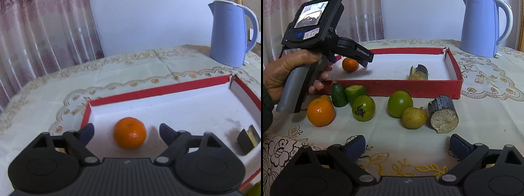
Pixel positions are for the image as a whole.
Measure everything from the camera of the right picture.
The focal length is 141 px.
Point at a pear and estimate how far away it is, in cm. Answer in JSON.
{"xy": [413, 117], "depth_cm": 16.5}
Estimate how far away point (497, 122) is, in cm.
17.7
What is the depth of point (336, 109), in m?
0.215
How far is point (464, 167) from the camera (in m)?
0.063
